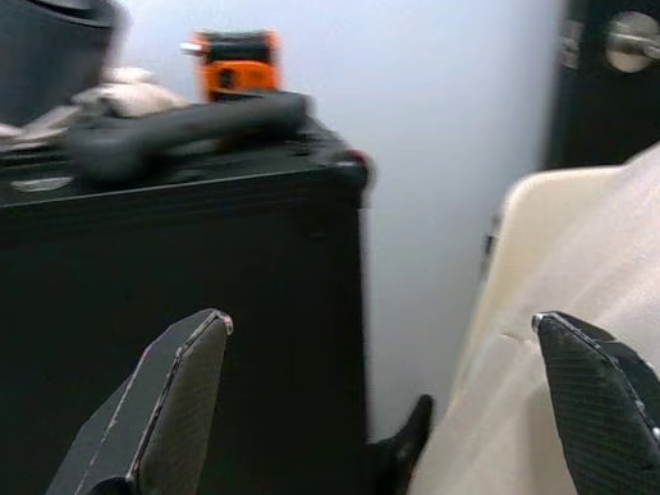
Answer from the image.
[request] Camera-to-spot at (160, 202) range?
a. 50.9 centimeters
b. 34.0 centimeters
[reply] b
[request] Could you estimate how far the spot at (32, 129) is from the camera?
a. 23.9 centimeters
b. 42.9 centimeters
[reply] b
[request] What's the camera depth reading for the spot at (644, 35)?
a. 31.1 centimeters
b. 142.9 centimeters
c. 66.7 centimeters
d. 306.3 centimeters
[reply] c
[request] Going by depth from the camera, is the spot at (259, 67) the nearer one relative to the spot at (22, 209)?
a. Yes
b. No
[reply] b
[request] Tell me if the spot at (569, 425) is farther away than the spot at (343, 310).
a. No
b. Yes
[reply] a
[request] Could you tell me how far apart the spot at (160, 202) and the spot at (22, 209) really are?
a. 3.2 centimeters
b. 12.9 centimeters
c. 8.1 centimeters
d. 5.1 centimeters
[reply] c
